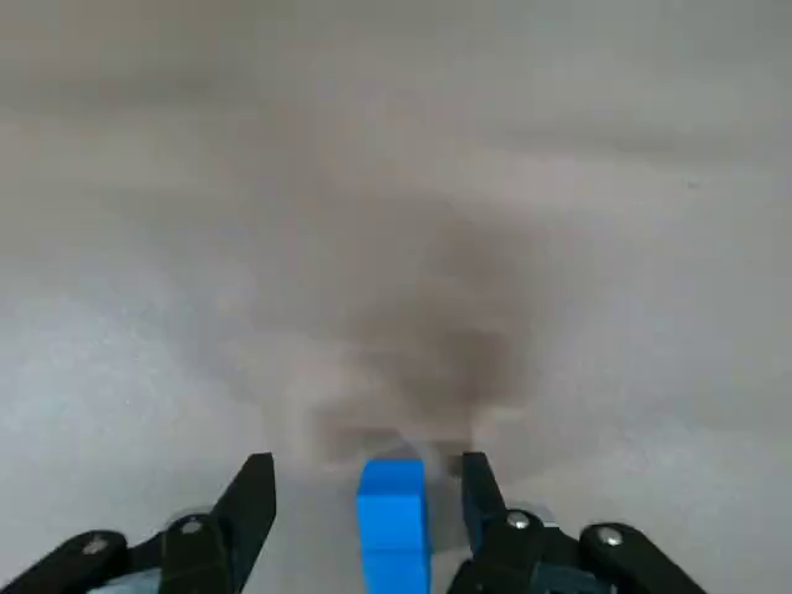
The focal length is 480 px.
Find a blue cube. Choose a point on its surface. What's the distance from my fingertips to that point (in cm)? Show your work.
Where the fingertips would meet: pixel (371, 467), depth ≈ 15.6 cm
Blue cube: pixel (392, 512), depth ≈ 13.7 cm
Forward = object depth - fingertip depth = 13.7 - 15.6 = -1.9 cm
Right of the fingertips ≈ 0.7 cm
Down from the fingertips ≈ 0.7 cm
Total distance = sqrt(forward^2 + right^2 + down^2) = sqrt((-1.9)^2 + 0.7^2 + 0.7^2) = 2.1 cm
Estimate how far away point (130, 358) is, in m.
0.163
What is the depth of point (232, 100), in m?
0.140
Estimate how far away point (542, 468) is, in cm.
15.4
